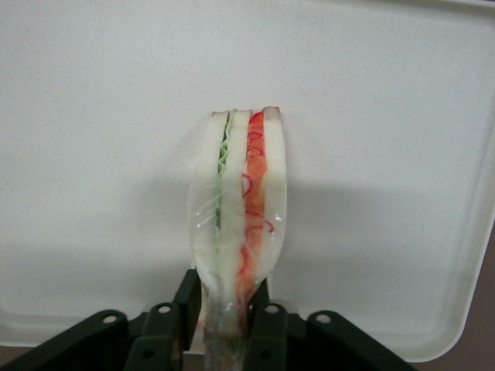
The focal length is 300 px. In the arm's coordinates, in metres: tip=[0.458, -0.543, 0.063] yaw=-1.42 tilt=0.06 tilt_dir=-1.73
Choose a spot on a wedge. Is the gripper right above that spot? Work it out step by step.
Wedge: pixel (239, 201)
Spot straight below the gripper: (227, 285)
Gap right in the image ≈ 0.007 m
Gap up in the image ≈ 0.050 m
Image right, in the arm's axes = (cos(yaw), sin(yaw)) = (cos(-1.42), sin(-1.42)) = (0.150, -0.989)
Image up, in the arm's axes = (-sin(yaw), cos(yaw)) = (0.989, 0.150)
Move = gap right × image right + gap up × image up = 0.007 × (0.150, -0.989) + 0.050 × (0.989, 0.150) = (0.051, 0.001) m
New position = tip + move = (0.458, -0.543) + (0.051, 0.001) = (0.509, -0.542) m
Length of the move = √(0.051² + 0.001²) = 0.051 m
Lined up (within 0.02 m)? 0.051 ≥ 0.02, so no
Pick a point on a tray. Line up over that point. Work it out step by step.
Tray: pixel (93, 154)
Spot straight below the gripper: (227, 285)
Gap right in the image ≈ -0.090 m
Gap up in the image ≈ 0.068 m
Image right, in the arm's axes = (cos(yaw), sin(yaw)) = (cos(-1.42), sin(-1.42)) = (0.150, -0.989)
Image up, in the arm's axes = (-sin(yaw), cos(yaw)) = (0.989, 0.150)
Move = gap right × image right + gap up × image up = -0.090 × (0.150, -0.989) + 0.068 × (0.989, 0.150) = (0.054, 0.099) m
New position = tip + move = (0.458, -0.543) + (0.054, 0.099) = (0.512, -0.444) m
Length of the move = √(0.054² + 0.099²) = 0.113 m
Lined up to begin with (within 0.02 m)? 0.113 ≥ 0.02, so no
